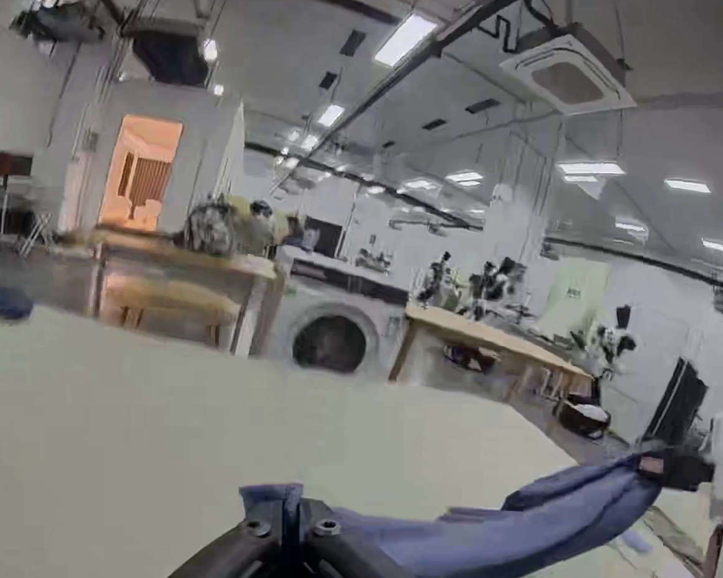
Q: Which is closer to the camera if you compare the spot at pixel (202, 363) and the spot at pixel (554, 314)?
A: The spot at pixel (202, 363) is nearer the lens.
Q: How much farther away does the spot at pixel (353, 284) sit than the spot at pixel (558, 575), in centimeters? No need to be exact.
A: 112 cm, approximately.
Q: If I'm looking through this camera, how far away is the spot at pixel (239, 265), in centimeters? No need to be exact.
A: Maybe 152 cm.
